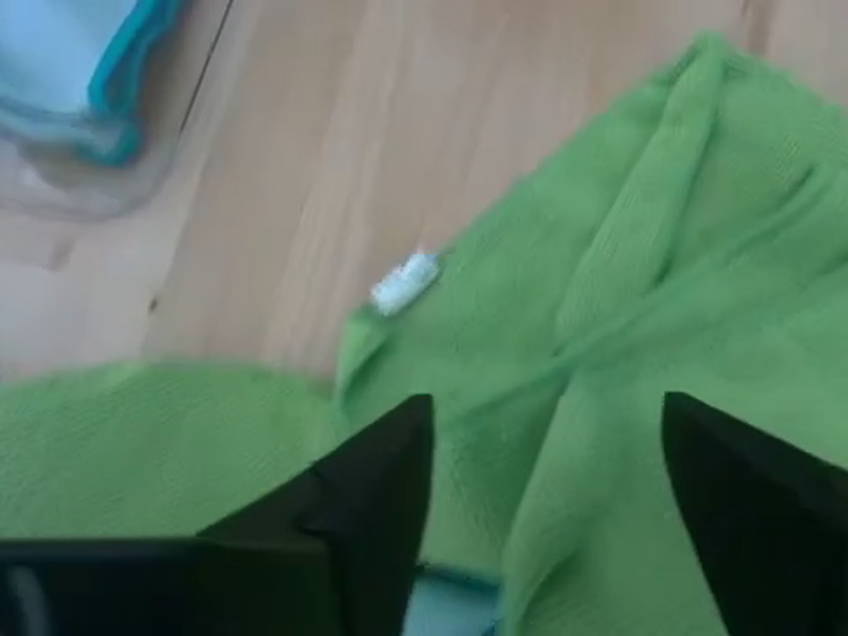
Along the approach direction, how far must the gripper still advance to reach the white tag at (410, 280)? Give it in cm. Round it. approximately 8 cm
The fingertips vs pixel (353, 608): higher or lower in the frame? higher
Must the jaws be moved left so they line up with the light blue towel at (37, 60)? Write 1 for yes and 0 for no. 1
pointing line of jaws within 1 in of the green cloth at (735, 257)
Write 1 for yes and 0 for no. 0
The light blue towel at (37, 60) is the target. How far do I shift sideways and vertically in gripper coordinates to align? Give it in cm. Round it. 18 cm left / 7 cm up
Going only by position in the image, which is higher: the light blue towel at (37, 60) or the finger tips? the light blue towel at (37, 60)
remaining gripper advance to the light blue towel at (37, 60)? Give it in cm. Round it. approximately 13 cm
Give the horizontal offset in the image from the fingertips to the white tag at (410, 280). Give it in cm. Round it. 4 cm left
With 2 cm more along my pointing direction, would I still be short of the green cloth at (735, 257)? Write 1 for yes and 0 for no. 1
